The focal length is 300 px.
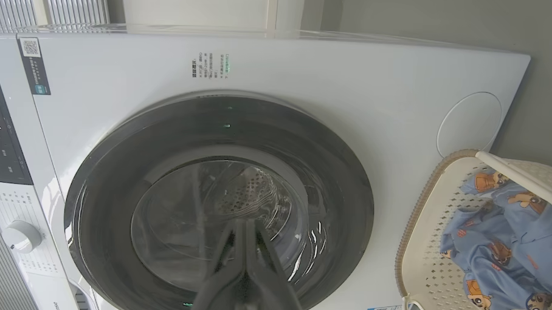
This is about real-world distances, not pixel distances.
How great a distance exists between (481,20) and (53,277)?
0.894m

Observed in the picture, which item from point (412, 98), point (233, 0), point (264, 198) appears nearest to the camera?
point (412, 98)

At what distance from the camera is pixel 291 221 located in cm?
54.7

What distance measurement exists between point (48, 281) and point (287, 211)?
45.8cm

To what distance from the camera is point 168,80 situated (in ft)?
1.261

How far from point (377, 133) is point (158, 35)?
1.078 feet

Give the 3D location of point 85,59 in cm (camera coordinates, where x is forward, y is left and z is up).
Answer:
(35.5, 23.1, 11.7)

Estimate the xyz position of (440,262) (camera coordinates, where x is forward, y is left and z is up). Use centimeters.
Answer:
(56.6, -30.1, -20.0)

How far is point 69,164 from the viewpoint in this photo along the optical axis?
1.298ft

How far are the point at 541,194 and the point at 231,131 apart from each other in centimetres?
33.7

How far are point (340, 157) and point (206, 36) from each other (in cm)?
22.9

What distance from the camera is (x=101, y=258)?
1.396ft

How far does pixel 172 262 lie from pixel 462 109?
54.0 cm

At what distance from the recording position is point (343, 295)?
61.4 centimetres

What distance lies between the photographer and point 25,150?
0.377 m

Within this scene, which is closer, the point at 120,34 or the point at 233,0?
the point at 120,34

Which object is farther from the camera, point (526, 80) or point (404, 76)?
point (526, 80)

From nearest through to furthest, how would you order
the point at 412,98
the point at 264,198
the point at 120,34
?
the point at 120,34 < the point at 412,98 < the point at 264,198

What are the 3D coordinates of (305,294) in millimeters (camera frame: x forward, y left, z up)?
(543, -55, -262)

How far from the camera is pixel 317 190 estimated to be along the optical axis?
0.458 m

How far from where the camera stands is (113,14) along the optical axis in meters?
1.204

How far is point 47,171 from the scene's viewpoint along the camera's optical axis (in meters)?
0.393

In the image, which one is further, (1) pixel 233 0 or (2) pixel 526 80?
(1) pixel 233 0
